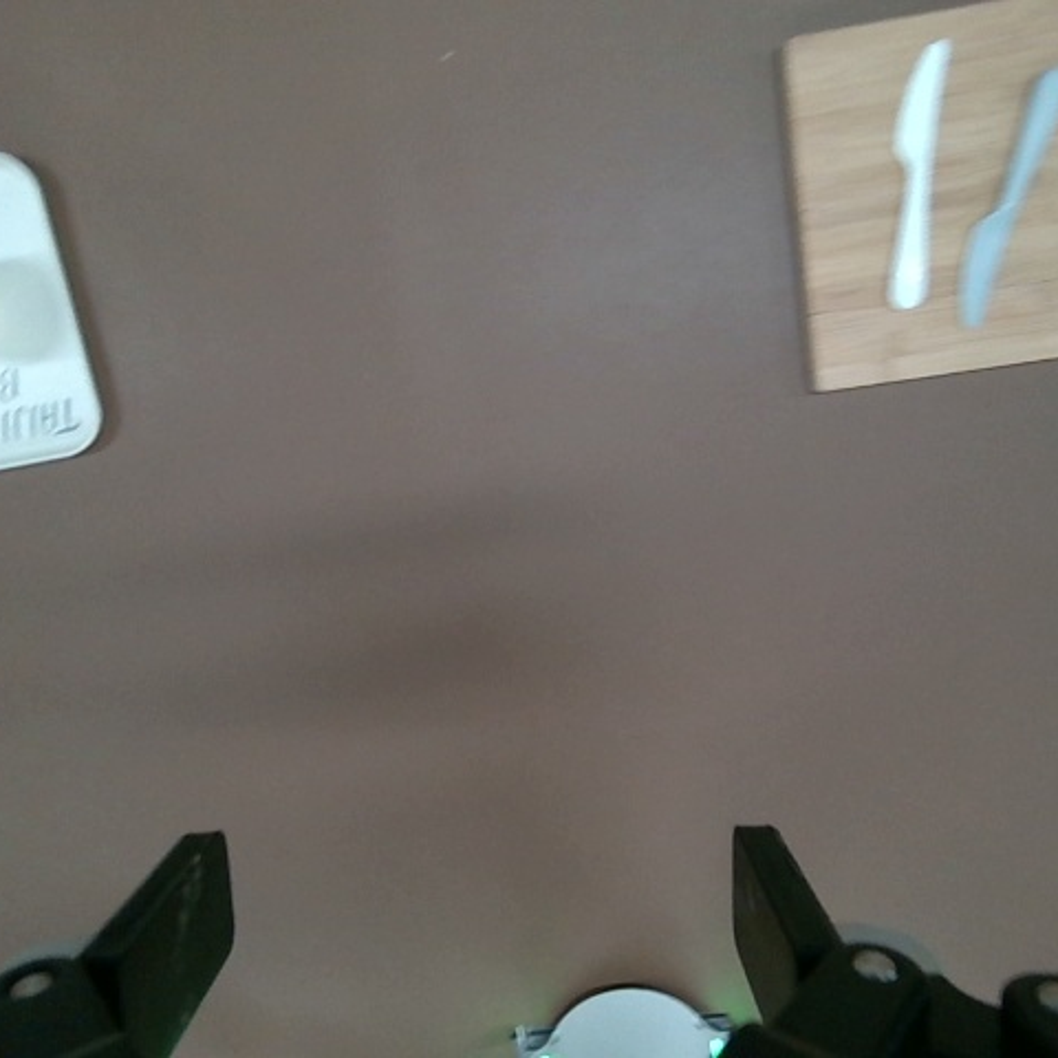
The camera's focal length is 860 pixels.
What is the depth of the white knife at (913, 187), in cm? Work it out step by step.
Physical size ≈ 17.2 cm
Endpoints: (902, 308), (927, 46)
Size in pixels = sqrt((927 - 902)^2 + (308 - 46)^2) = 263 px
Distance from the camera = focal length * physical size / size in pixels = 860 * 17.2 / 263 = 56.2 cm
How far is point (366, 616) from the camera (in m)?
0.67
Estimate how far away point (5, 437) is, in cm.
65.3
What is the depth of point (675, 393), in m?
0.63
